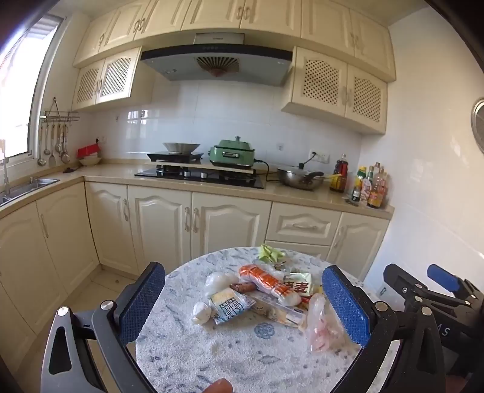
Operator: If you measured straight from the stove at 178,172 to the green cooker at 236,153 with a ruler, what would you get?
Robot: 0.380 metres
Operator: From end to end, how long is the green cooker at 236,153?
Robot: 0.239 metres
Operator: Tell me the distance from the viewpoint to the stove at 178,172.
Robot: 1.071 metres
